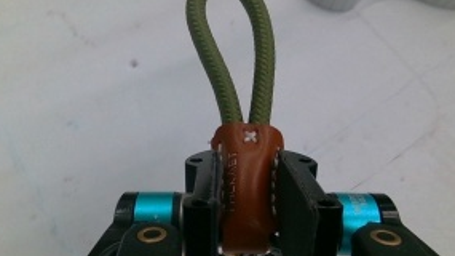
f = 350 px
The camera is 19.6 cm above the tabletop.
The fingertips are 9.2 cm off the tabletop.
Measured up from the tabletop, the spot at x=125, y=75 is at 0.0 cm.
